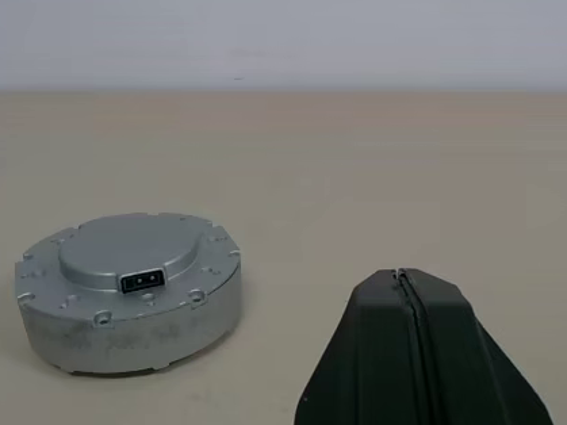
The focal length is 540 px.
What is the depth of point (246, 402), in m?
0.197
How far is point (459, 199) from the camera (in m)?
0.375
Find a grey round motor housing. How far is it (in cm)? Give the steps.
Pixel: (123, 294)
Edges: (15, 293), (240, 293)
Apparent size = 240 - 15 = 225 px
True size: about 8.5 cm
Depth = focal length * true size / apparent size = 540 * 8.5 / 225 = 20.4 cm
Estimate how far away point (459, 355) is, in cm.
6.8
